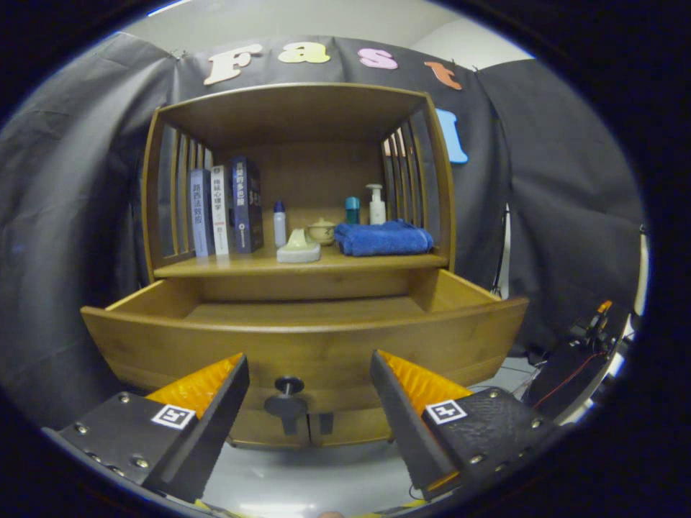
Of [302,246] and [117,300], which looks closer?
[302,246]

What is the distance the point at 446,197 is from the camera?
0.381m

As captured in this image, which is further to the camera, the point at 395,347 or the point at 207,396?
the point at 395,347

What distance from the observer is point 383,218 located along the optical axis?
2.091 feet

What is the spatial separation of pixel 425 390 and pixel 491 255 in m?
1.097

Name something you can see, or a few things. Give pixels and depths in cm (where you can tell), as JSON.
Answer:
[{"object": "pump bottle", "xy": [376, 204], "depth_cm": 63.1}, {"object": "small bottle", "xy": [279, 223], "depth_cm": 58.6}, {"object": "folded blue towel", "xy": [383, 238], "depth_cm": 42.6}, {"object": "drawer", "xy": [305, 345]}, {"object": "dark round knob", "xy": [288, 386]}, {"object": "pale soap dish", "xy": [299, 250], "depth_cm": 38.2}]

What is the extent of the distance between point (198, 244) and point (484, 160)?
1158 mm

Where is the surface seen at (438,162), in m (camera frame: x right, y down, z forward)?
(0.178, -0.202, 0.379)

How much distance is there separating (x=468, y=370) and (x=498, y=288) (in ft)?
3.546

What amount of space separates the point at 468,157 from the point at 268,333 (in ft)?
3.511

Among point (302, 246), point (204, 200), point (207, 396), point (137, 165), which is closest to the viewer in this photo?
point (207, 396)

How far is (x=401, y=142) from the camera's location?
1.848 ft

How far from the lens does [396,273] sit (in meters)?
0.495

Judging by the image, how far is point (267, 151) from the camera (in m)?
0.631

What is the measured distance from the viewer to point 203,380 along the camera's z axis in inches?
3.52

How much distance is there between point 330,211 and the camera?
2.306 ft

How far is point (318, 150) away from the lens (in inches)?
26.00

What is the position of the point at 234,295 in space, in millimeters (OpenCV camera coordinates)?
(-236, 89, 458)
